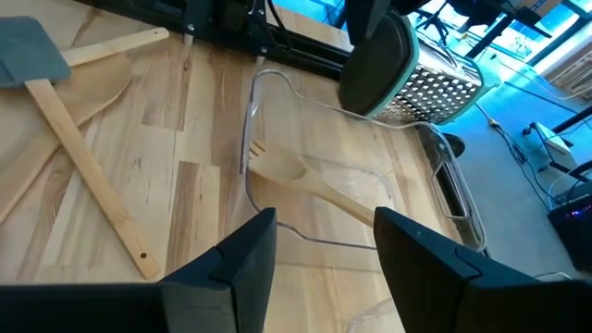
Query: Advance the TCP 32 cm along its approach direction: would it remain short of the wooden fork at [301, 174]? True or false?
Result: False
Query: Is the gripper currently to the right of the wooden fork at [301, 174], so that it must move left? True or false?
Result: True
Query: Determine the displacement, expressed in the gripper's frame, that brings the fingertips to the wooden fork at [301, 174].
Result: Left 1.1 cm / down 7.2 cm / forward 21.7 cm
